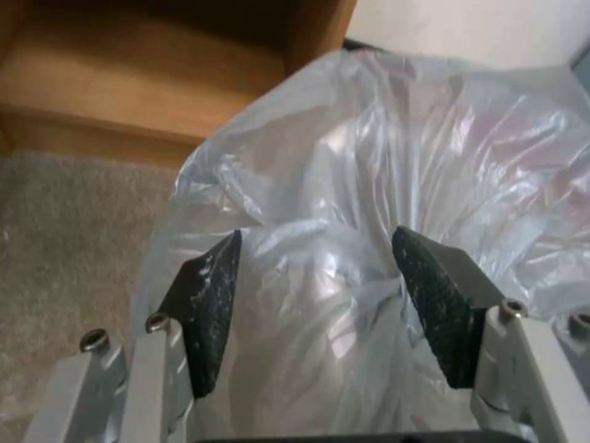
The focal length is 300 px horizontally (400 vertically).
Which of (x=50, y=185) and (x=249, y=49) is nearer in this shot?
(x=50, y=185)

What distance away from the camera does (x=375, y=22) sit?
27.99 inches

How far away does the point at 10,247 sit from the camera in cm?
34.6

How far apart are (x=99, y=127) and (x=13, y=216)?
0.127 m

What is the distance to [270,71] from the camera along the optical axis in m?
0.519

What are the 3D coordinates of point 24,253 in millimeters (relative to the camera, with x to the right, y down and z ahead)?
(-319, 25, 348)

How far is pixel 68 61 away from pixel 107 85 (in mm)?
54

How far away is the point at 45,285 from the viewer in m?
0.341

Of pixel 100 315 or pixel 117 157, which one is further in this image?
pixel 117 157

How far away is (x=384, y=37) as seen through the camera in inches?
29.13

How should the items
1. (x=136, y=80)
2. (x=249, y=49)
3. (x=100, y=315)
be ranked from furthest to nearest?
1. (x=249, y=49)
2. (x=136, y=80)
3. (x=100, y=315)

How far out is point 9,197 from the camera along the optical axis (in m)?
0.369

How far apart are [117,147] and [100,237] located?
0.324 ft

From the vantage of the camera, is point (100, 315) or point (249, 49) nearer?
point (100, 315)

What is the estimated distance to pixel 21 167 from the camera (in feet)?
1.273

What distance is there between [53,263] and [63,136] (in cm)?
13.0

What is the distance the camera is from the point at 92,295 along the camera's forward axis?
0.353m

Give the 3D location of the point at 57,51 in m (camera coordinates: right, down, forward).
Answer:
(-0.318, -0.174, 0.395)

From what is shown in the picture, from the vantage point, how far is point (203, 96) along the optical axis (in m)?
0.447

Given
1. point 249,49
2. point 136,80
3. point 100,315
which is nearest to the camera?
point 100,315

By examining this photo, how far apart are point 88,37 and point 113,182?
161 mm

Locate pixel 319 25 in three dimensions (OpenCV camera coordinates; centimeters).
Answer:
(3.3, -20.3, 40.4)

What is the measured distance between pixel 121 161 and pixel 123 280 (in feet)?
0.462
